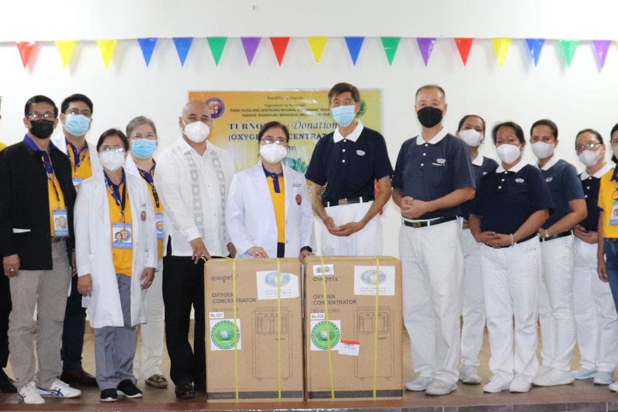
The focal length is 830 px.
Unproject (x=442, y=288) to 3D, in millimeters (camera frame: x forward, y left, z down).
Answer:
(3875, -630, 391)

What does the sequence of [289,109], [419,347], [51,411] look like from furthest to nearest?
[289,109]
[419,347]
[51,411]

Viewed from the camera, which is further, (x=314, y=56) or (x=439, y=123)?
(x=314, y=56)

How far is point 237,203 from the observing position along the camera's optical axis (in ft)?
13.1

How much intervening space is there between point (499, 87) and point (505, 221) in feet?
12.8

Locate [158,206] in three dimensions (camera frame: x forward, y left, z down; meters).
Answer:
(4.30, 0.78, 0.00)

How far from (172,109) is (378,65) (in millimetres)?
1938

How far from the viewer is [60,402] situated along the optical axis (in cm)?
364

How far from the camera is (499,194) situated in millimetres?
4106

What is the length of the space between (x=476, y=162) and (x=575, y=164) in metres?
3.50

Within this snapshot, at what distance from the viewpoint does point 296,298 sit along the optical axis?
3532 mm

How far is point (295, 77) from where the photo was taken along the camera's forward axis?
757 centimetres

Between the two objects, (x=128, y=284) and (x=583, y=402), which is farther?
(x=128, y=284)

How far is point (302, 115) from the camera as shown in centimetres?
757

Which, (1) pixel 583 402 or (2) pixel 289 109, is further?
(2) pixel 289 109

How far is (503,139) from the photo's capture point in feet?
13.5

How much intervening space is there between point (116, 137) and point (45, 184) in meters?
0.39

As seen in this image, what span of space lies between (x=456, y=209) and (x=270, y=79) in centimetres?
391

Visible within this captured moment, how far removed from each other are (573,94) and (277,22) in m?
2.86

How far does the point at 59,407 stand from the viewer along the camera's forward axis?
341cm

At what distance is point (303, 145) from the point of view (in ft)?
24.7

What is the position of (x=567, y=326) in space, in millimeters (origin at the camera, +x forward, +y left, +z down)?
(4171, -1319, 612)

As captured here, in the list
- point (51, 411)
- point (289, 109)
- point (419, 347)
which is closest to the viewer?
point (51, 411)
